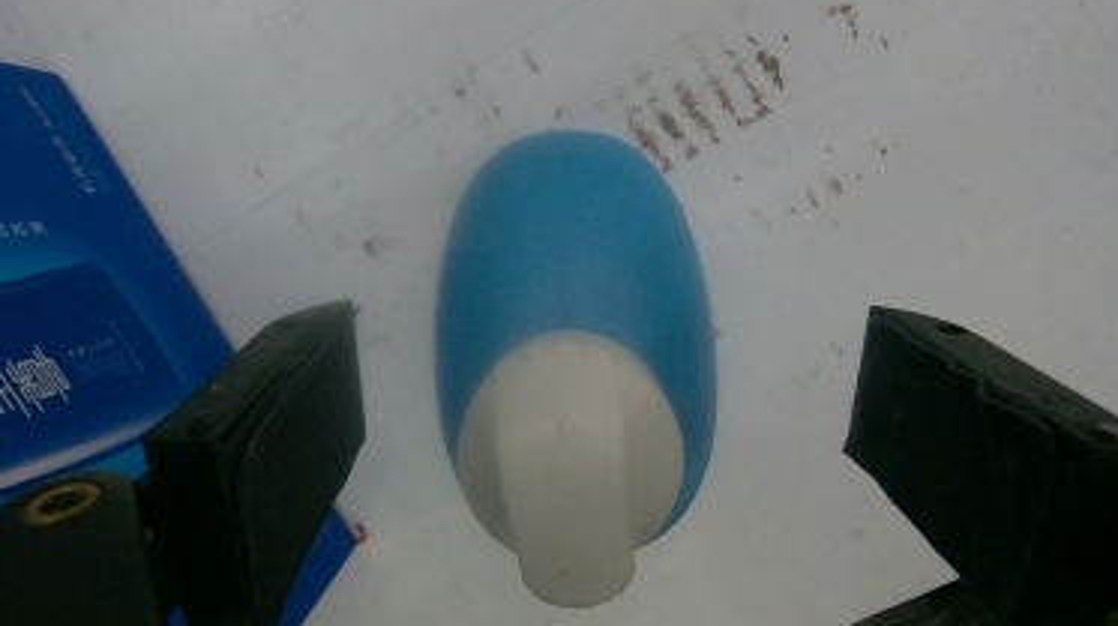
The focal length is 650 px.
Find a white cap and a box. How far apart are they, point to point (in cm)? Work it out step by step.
White cap: at (573, 447), depth: about 8.3 cm
Box: at (64, 339), depth: about 21.4 cm
Gap across the image: about 16.2 cm
Depth gap = 21.4 - 8.3 = 13.1 cm
Distance = sqrt(gap across the image^2 + depth gap^2) = sqrt(16.2^2 + 13.1^2) = 20.8 cm
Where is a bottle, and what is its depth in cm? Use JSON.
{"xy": [576, 348], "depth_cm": 9.6}
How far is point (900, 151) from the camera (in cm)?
26.0
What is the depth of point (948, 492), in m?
0.08
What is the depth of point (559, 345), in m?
0.10
